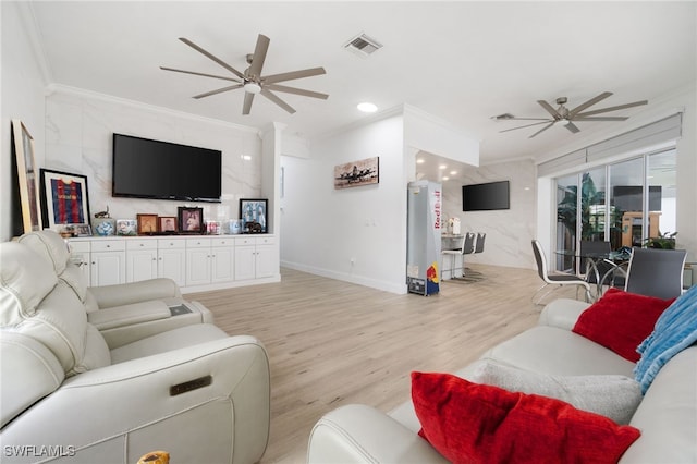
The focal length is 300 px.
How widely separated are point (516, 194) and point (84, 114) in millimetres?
8785

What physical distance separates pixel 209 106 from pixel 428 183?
3.49m

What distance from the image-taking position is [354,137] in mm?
5254

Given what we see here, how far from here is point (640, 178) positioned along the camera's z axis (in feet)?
16.5

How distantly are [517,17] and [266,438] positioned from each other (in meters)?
3.44

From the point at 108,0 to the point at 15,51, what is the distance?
82cm

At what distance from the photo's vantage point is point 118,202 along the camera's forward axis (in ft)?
14.2

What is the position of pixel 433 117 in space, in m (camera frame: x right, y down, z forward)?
(1.39, -1.87, 4.81)

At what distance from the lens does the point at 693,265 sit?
3324 mm

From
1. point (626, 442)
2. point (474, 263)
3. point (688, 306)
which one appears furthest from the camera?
point (474, 263)

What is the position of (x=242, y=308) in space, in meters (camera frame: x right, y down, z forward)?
(-1.31, 0.95, 3.64)

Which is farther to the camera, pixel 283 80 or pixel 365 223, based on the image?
pixel 365 223

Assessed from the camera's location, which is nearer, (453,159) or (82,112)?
(82,112)

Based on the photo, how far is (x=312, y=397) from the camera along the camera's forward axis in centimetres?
182

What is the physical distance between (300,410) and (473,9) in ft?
10.5

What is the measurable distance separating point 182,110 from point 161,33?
2.09 m

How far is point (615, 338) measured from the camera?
58.2 inches

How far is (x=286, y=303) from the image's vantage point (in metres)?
3.92

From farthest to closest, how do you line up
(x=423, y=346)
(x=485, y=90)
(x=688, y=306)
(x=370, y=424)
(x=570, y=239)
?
(x=570, y=239) → (x=485, y=90) → (x=423, y=346) → (x=688, y=306) → (x=370, y=424)

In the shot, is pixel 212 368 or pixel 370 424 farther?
pixel 212 368

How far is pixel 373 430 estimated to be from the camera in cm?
70

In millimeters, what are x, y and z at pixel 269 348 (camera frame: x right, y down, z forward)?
(-671, 986, 2510)

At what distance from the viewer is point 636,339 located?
1.41m
